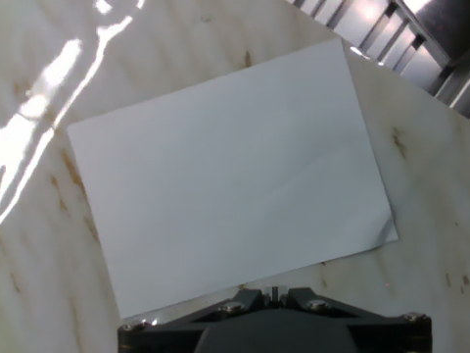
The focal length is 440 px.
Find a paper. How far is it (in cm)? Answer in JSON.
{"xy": [235, 189], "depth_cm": 45.3}
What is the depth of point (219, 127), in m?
0.453
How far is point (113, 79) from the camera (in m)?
0.463
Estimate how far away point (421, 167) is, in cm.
43.4
